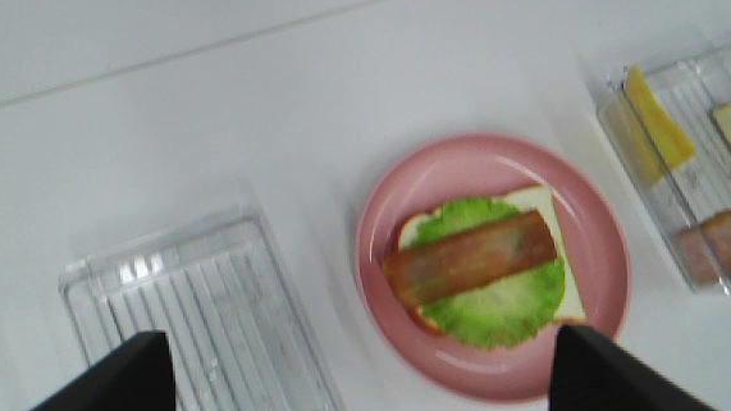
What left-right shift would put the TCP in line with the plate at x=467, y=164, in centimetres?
Looks like 9.0 cm to the right.
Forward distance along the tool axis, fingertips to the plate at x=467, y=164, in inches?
15.0 in from the fingertips.
